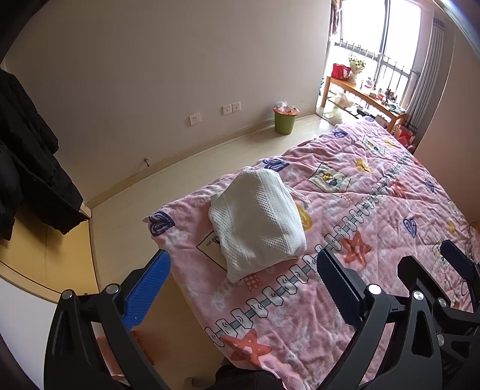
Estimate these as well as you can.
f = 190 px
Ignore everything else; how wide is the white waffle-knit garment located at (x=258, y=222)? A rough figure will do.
30 cm
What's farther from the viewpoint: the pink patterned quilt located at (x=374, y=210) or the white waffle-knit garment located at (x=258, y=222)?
the pink patterned quilt
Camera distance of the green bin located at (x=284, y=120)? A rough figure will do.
160 cm
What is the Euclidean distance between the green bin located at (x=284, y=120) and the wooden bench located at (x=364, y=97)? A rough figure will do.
110 cm
